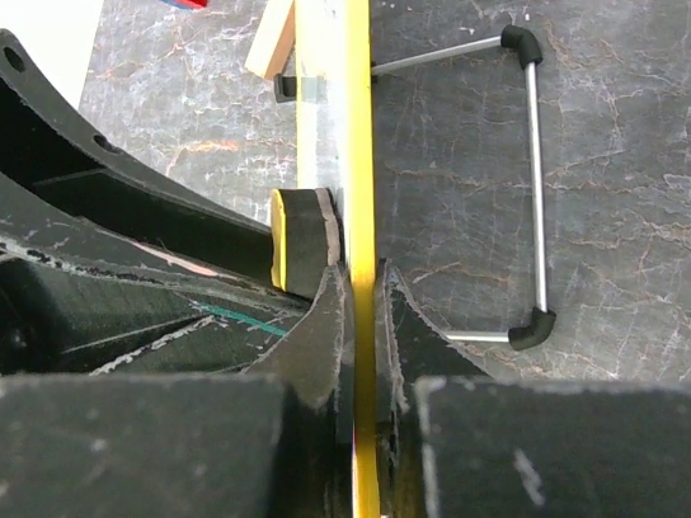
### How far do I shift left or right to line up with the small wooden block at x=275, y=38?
Left 7 cm

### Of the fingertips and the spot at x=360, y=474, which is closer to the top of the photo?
The fingertips

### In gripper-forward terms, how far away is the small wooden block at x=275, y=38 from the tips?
25 cm

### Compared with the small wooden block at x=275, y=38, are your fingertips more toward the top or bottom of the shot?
Bottom

